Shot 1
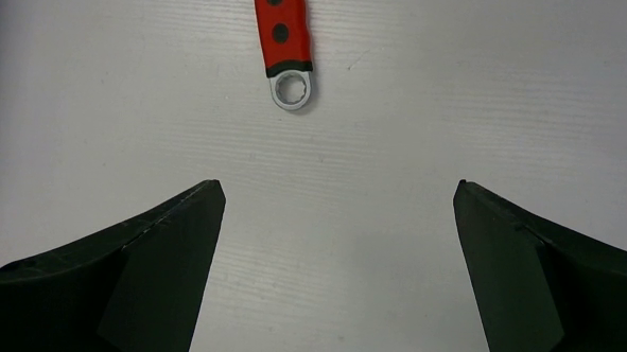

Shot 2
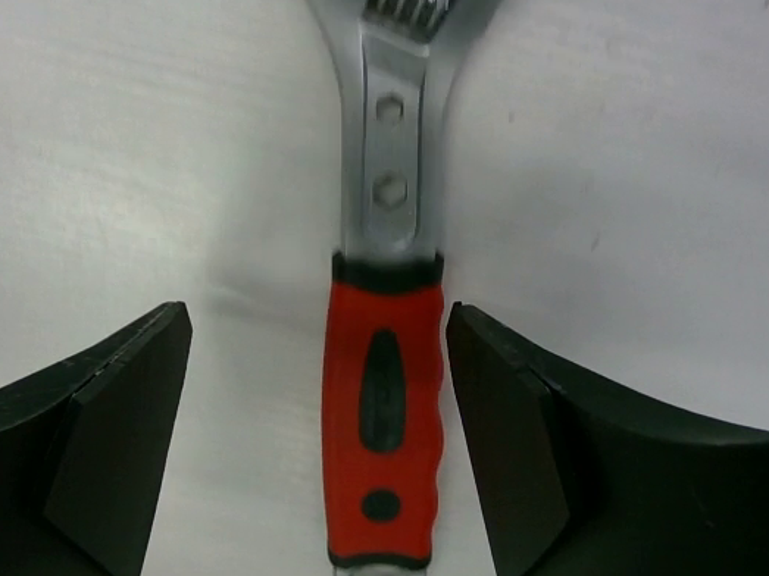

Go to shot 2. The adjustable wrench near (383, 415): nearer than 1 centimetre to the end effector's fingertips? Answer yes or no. no
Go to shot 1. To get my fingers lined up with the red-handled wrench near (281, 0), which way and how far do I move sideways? left 3.9 centimetres
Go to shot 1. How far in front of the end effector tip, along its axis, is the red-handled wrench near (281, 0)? 17.9 centimetres
